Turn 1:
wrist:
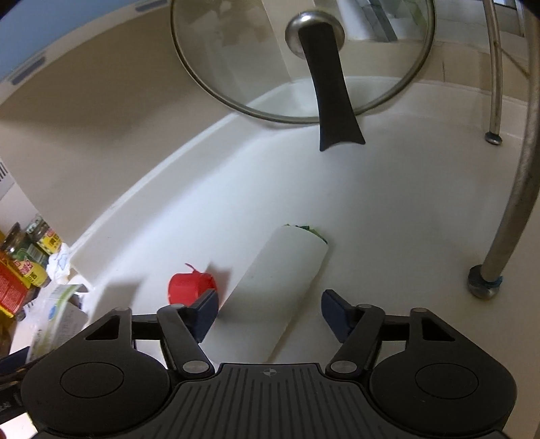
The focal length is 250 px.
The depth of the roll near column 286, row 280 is 161 millimetres.
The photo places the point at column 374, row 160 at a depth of 256 millimetres.
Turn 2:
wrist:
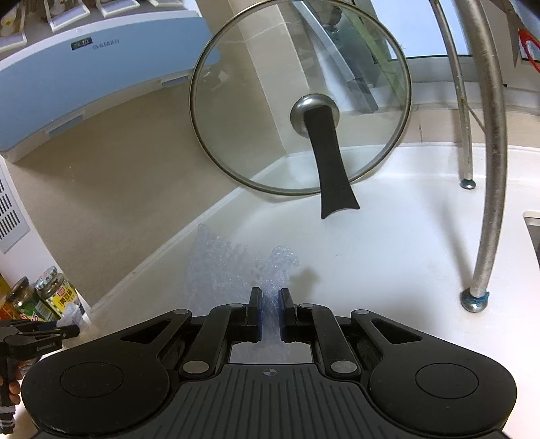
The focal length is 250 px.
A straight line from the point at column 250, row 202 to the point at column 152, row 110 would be 225 millimetres long.
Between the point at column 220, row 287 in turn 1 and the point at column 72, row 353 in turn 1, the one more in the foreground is the point at column 72, row 353 in turn 1.
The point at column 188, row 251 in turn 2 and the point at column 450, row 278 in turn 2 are 326 millimetres apart.
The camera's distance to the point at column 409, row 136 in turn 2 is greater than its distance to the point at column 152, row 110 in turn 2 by 65 millimetres.
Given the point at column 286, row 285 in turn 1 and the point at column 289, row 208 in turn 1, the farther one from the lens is the point at column 289, row 208 in turn 1.
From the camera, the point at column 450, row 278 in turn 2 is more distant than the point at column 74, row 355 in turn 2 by 144 millimetres.
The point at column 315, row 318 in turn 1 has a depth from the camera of 161 millimetres.
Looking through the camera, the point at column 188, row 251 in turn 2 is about 345 millimetres away.
